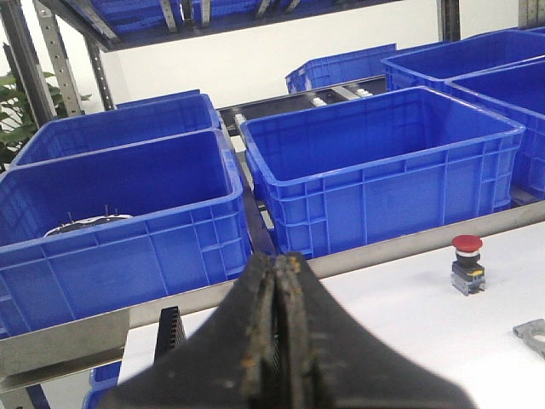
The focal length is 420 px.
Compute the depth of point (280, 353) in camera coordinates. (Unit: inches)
4.0 inches
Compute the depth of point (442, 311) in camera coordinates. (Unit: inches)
22.2 inches
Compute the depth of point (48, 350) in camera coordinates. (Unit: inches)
24.8 inches
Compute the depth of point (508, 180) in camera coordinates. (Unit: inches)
28.0 inches
